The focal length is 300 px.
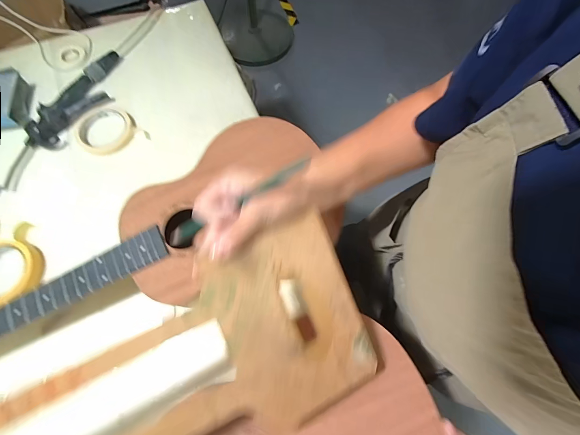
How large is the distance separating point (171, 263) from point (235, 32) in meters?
1.58

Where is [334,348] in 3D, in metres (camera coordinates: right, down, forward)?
(0.043, 0.129, 0.299)

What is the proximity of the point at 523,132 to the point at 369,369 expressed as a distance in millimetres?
248

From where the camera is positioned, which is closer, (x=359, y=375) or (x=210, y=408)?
(x=210, y=408)

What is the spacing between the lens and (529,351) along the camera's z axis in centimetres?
16.6

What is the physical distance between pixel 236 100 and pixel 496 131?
19.09 inches

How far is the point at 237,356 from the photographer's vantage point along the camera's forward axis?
0.27 metres

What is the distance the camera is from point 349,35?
1.94m

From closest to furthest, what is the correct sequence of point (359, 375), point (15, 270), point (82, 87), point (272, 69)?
point (359, 375)
point (15, 270)
point (82, 87)
point (272, 69)

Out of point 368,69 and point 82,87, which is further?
point 368,69

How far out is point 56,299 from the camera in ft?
1.25

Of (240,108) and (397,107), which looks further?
(240,108)

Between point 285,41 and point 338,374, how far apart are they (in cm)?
181.7

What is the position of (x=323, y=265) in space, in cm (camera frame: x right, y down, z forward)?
(3.3, 4.8, 30.1)

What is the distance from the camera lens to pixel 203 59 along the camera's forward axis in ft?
2.00

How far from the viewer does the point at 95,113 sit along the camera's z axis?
0.56 metres

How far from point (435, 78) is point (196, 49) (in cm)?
193.2

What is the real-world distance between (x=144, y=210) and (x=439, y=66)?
2215 mm

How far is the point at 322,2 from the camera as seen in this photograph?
1.93 metres

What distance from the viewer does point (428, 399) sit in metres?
0.33

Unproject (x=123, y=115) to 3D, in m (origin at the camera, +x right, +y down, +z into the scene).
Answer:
(-0.308, -0.187, 0.561)

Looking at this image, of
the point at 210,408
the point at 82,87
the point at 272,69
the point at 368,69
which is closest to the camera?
the point at 210,408

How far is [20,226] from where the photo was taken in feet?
1.51
